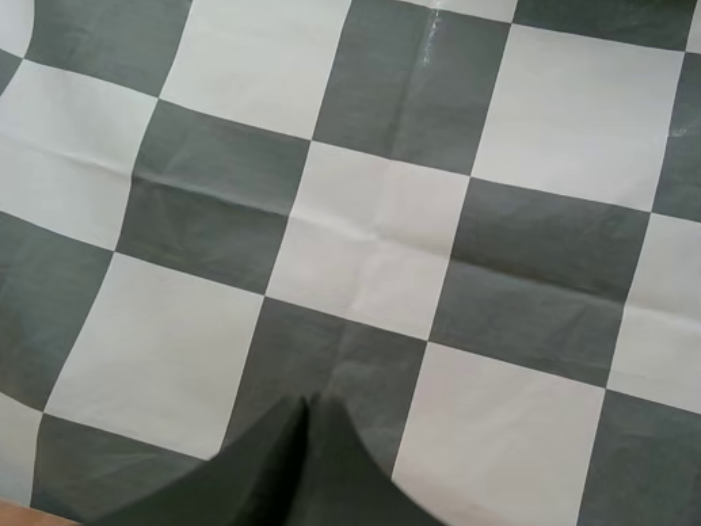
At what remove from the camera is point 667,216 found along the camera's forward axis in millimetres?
442

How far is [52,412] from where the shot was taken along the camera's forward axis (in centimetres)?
48.0

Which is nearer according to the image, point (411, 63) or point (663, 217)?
point (663, 217)

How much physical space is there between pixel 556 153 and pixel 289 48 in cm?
27.6

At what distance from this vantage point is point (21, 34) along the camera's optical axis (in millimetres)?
541

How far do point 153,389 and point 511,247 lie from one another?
350mm

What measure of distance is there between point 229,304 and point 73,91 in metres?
0.27

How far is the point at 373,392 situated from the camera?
1.546 feet

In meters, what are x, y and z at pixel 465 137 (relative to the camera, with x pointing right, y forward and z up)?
(0.108, 0.488, 0.117)

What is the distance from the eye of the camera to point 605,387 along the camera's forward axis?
0.44 meters

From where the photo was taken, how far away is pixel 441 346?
0.47 meters

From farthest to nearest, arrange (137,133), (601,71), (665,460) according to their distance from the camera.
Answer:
(137,133) → (601,71) → (665,460)

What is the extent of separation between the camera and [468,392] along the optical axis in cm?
45.8

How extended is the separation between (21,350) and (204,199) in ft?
0.71

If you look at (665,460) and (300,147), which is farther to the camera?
(300,147)

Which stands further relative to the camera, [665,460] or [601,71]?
[601,71]

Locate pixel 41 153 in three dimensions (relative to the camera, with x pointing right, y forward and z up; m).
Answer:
(-0.300, 0.521, 0.106)

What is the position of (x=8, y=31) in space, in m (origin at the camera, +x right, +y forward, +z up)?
(-0.343, 0.541, 0.233)

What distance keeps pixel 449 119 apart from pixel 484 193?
0.08m

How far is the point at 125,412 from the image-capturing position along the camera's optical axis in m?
0.48

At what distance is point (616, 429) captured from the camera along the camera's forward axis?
1.416ft

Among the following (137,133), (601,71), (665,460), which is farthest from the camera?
(137,133)

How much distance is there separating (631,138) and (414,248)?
0.22 m
